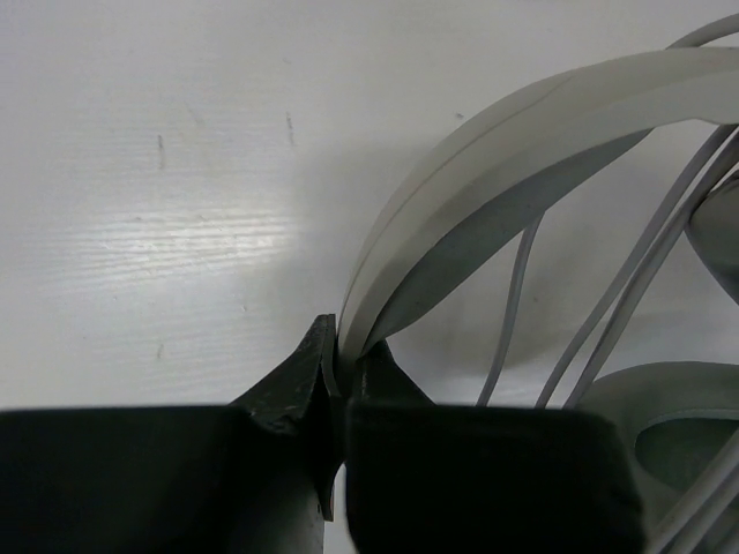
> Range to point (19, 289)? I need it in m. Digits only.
0.223
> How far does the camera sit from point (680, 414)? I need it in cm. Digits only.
16.5
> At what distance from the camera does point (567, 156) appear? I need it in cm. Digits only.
8.7
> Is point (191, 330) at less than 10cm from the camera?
No.
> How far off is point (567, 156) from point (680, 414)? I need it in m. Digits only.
0.132
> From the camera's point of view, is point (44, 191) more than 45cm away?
No.
